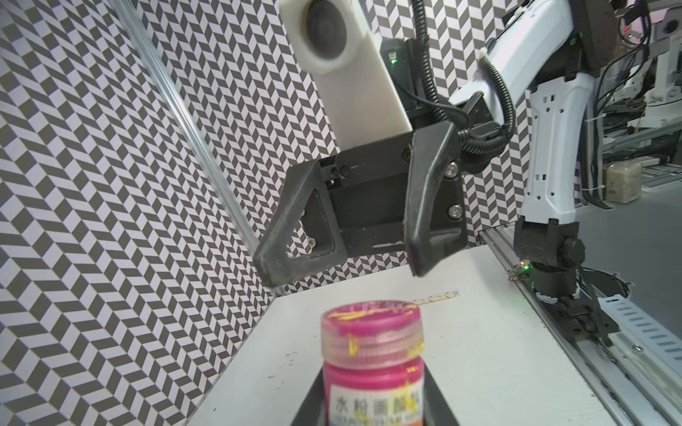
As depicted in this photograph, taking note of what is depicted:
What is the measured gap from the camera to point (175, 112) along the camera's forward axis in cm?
65.1

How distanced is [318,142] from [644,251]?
738 millimetres

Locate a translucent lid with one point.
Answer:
(370, 339)

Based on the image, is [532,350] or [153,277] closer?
[532,350]

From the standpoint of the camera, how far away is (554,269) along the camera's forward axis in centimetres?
37.6

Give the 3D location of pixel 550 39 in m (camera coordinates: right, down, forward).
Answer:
(0.224, -0.214, 0.285)

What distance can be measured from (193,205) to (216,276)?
191 mm

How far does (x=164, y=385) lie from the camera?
1.557ft

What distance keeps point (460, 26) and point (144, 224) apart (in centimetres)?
81.8

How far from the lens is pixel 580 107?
0.324 meters

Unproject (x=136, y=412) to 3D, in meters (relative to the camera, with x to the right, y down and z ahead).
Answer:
(-0.406, 0.306, 0.425)

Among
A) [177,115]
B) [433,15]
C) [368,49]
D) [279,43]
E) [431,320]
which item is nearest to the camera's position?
[368,49]

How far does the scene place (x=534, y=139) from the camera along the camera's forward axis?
363mm

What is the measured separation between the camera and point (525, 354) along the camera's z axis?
361 millimetres

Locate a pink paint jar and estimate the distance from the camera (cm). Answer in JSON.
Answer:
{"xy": [372, 391], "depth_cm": 6.8}

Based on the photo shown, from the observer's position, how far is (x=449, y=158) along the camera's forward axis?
0.398 ft

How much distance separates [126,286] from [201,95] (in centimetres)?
49.6

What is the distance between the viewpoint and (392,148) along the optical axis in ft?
0.462

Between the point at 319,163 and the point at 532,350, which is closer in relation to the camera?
the point at 319,163
